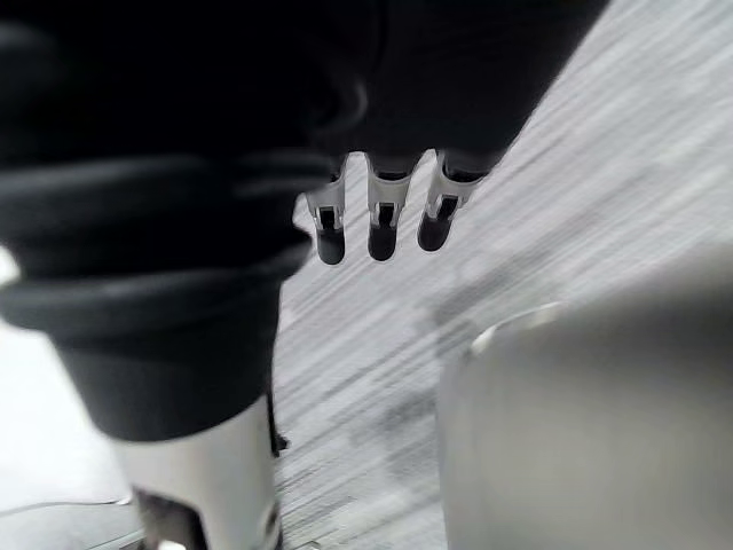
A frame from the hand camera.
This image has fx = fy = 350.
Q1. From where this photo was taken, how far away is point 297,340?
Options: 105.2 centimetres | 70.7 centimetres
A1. 70.7 centimetres

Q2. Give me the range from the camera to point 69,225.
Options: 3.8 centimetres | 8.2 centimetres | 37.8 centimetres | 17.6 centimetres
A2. 3.8 centimetres

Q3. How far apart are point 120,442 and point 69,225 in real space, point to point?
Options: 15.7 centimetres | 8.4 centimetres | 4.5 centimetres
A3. 4.5 centimetres

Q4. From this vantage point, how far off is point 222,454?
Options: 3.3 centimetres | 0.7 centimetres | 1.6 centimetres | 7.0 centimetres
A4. 7.0 centimetres

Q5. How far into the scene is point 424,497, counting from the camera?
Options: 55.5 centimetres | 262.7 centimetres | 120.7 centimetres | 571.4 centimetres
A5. 55.5 centimetres

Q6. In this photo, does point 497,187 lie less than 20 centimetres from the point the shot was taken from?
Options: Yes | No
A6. No

